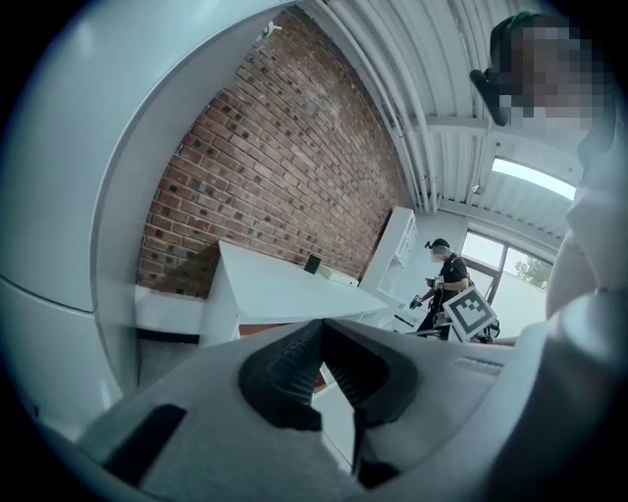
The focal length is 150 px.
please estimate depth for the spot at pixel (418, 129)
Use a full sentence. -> Seen from the camera, the spot at pixel (418, 129) lies at a depth of 4.3 feet.
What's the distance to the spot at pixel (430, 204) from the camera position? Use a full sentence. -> The distance between the lens and the spot at pixel (430, 204) is 7.7 feet.
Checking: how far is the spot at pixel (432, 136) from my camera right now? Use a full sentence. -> The distance from the camera to the spot at pixel (432, 136) is 4.6 feet.
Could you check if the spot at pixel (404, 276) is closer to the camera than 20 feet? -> Yep
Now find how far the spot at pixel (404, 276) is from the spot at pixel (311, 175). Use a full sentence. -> The real-world distance between the spot at pixel (311, 175) and the spot at pixel (404, 276) is approximately 8.6 feet.
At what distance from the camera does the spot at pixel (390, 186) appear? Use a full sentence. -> The spot at pixel (390, 186) has a depth from the camera of 5.9 feet.
